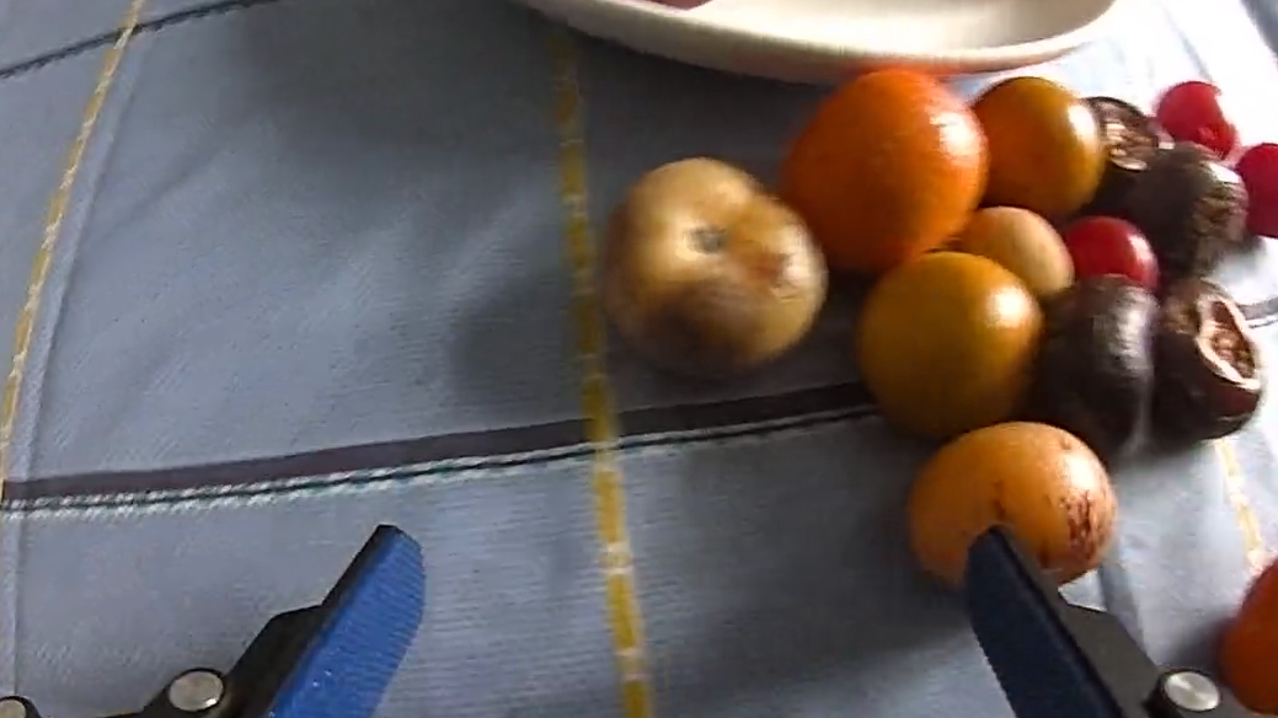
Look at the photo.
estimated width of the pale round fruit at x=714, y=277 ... 4.3 centimetres
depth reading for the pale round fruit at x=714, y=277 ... 13.8 centimetres
